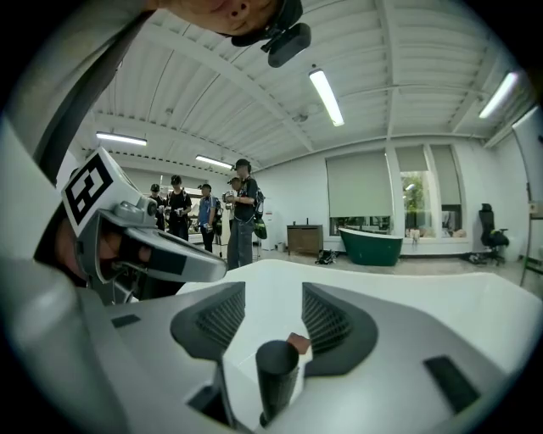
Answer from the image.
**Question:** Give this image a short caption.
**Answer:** Gripper view of a bright workroom

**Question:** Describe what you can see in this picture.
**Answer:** A fisheye view past your grey gripper with black ribbed fingers shows a dark cylinder and a small reddish-brown piece near a white surface, with part of a person's face above, a second gripper device with a black-and-white marker on the left, and several people standing in a bright white room with a green tub by the windows.

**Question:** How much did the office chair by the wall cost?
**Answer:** Can't tell from the photo.

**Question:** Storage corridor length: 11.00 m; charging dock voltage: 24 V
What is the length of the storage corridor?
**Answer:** 11.00 m

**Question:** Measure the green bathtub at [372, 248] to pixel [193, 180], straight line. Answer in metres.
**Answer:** Around 5.7 m

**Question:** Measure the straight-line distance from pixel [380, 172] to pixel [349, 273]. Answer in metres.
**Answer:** Around 3.1 m

